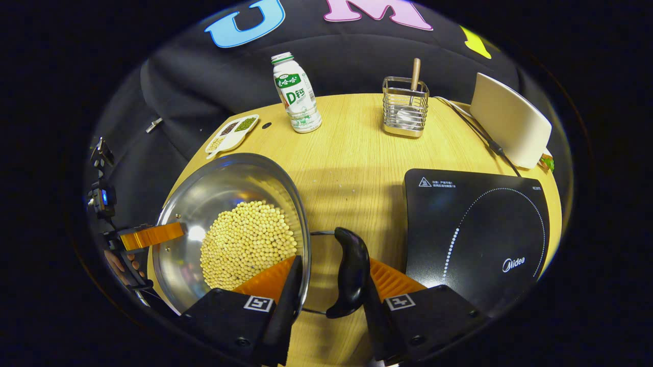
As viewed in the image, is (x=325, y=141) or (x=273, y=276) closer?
(x=273, y=276)

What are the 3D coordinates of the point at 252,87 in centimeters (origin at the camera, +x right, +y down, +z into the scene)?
(-28.5, -43.5, 46.4)

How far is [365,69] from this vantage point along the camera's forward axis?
0.414 m

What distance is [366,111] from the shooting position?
0.330m

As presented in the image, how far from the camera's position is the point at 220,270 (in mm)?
161

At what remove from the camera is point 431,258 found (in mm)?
103

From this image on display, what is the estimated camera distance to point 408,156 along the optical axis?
0.233 meters

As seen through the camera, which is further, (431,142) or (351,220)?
(431,142)

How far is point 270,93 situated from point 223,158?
505mm

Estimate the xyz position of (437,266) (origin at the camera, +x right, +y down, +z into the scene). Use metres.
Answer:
(0.092, 0.074, 0.097)

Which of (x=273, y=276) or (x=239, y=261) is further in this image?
(x=239, y=261)

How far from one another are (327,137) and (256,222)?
210mm

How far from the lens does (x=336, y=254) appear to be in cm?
17.0

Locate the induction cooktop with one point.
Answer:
[474, 229]

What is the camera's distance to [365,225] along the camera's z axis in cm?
18.4

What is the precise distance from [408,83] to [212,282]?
2.597ft

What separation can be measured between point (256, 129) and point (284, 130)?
0.106 meters

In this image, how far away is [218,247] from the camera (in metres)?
0.182
